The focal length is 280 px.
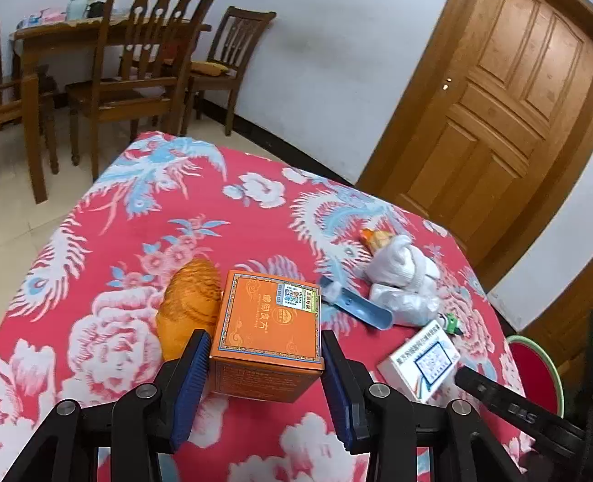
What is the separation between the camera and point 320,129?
1.56 metres

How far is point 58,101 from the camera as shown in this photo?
1.40m

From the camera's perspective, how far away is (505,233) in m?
1.31

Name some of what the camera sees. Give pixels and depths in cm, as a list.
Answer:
- orange square cardboard box (269, 333): 10.5 cm

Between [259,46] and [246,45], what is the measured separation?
4.12 inches

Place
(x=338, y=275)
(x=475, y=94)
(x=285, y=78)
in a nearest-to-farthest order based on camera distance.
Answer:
1. (x=338, y=275)
2. (x=475, y=94)
3. (x=285, y=78)

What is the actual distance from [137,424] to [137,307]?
0.13m

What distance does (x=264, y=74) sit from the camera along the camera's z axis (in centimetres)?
158.4

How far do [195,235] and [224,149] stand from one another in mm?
194

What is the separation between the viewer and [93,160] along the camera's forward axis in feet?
2.73

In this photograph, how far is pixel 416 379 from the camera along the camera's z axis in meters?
0.19

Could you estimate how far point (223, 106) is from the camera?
183.6 cm

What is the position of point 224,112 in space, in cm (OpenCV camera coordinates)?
(-49.6, -94.1, 185.7)

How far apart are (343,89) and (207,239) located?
1.46 metres

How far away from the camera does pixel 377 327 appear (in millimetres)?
226

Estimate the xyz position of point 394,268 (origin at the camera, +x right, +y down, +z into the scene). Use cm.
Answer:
(9.0, 2.3, 24.7)

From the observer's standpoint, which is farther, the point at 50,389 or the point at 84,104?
the point at 84,104

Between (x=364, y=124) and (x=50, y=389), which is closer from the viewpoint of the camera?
(x=50, y=389)
